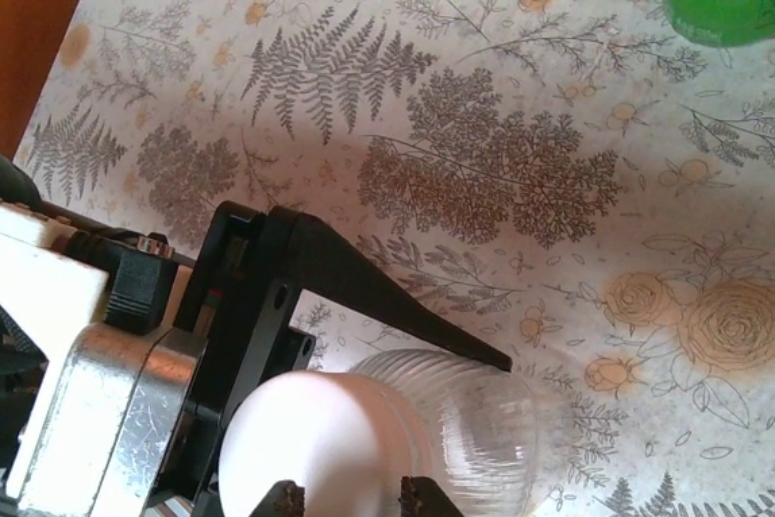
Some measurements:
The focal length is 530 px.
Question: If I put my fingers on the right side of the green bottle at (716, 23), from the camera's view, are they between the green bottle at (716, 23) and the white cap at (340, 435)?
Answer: no

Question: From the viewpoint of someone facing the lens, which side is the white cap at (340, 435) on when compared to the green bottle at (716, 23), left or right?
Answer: right

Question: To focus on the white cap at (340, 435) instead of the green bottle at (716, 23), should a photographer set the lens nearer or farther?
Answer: nearer

